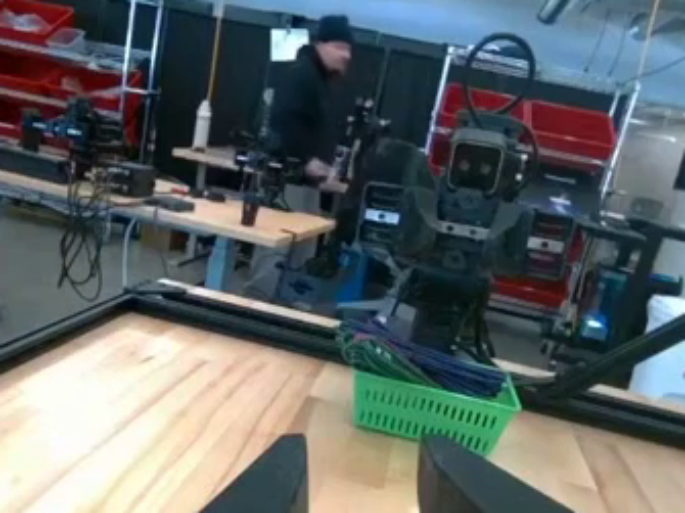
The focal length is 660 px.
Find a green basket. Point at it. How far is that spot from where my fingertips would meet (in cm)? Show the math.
Where the fingertips would meet: pixel (369, 469), depth ~ 11.0 cm
Green basket: pixel (405, 409), depth ~ 59.4 cm
Ahead = object depth - fingertip depth = 59.4 - 11.0 = 48.4 cm
Right of the fingertips ~ 7.7 cm
Down from the fingertips ~ 3.1 cm
Straight-line distance = sqrt(ahead**2 + right**2 + down**2) = sqrt(48.4**2 + 7.7**2 + 3.1**2) = 49.1 cm
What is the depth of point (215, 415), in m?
0.575
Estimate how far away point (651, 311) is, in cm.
339.8
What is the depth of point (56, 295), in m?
3.444
